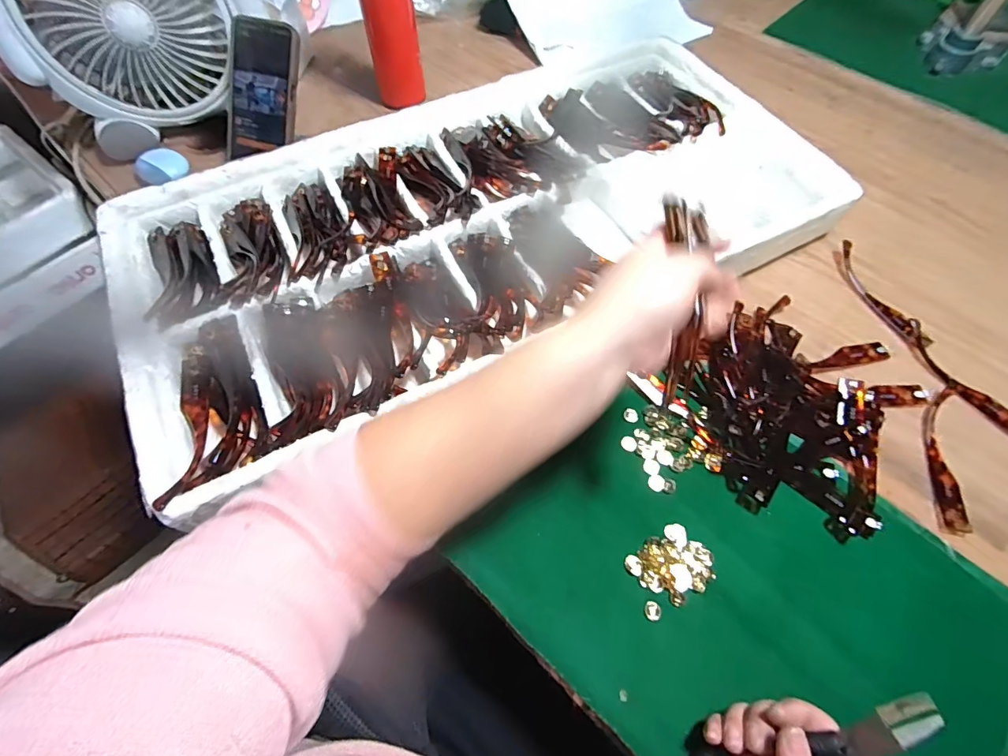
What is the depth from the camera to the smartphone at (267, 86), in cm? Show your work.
Edges: (265, 19), (261, 152)
Actual span across the line of sight ≈ 15.3 cm
Span in the image = √((265 - 261)² + (152 - 19)²) = 133 px
Focal length ≈ 450 px
Distance from the camera = focal length · actual span / span in the image = 450 · 15.3 / 133 = 51.8 cm
